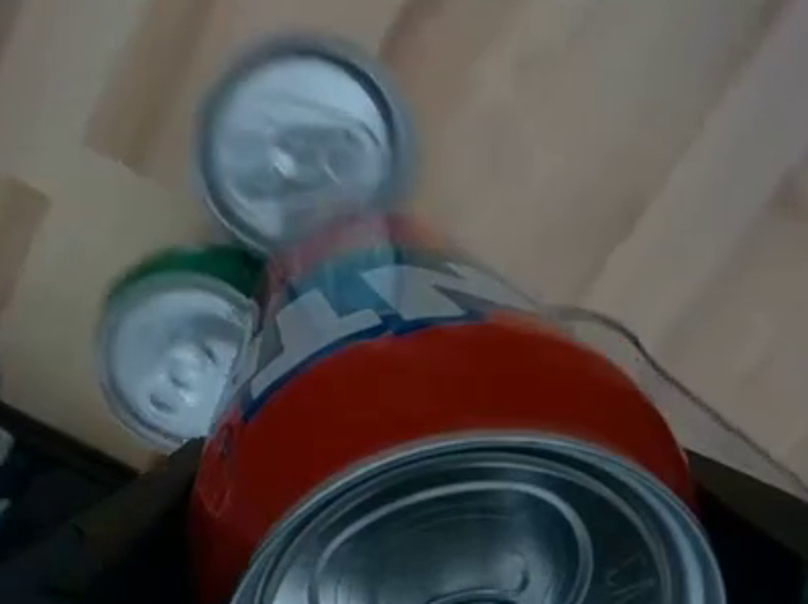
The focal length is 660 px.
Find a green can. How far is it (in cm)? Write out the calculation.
Position in the image: (176, 326)
Endpoints: (130, 428), (208, 246)
Span in the image = sqrt((208 - 130)^2 + (428 - 246)^2) = 198 px
Actual span: about 5.8 cm
Depth = focal length * actual span / span in the image = 660 * 5.8 / 198 = 19.3 cm
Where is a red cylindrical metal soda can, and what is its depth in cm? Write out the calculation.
Position in the image: (412, 379)
Endpoints: (202, 464), (687, 468)
Span in the image = sqrt((687 - 202)^2 + (468 - 464)^2) = 485 px
Actual span: about 5.6 cm
Depth = focal length * actual span / span in the image = 660 * 5.6 / 485 = 7.6 cm
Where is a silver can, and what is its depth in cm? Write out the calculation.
Position in the image: (302, 125)
Endpoints: (198, 170), (400, 100)
Span in the image = sqrt((400 - 198)^2 + (170 - 100)^2) = 214 px
Actual span: about 5.7 cm
Depth = focal length * actual span / span in the image = 660 * 5.7 / 214 = 17.6 cm
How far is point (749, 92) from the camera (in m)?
0.293
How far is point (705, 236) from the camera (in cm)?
31.1
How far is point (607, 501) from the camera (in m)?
0.069
